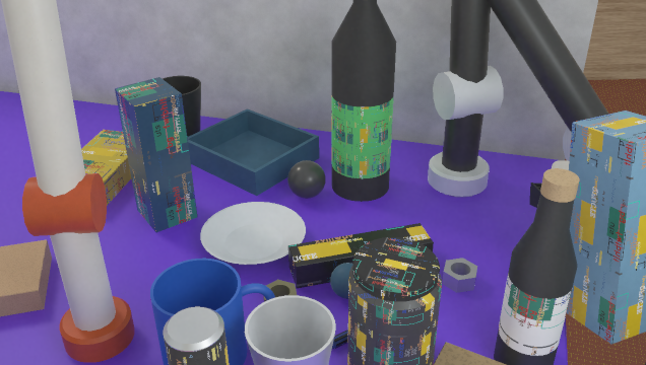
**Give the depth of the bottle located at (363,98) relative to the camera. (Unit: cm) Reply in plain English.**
The camera is 87.8 cm from the bottle located at (363,98).

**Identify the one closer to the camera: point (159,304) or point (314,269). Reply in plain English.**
The closer one is point (159,304).

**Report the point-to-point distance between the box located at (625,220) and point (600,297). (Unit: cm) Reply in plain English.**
It's about 9.4 cm.

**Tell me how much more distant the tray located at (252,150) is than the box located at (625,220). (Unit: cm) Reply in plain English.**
By about 49.1 cm.

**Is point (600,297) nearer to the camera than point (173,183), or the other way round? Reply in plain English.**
Closer: point (600,297)

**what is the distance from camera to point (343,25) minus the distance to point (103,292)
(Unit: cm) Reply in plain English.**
My estimate is 17.5 cm.

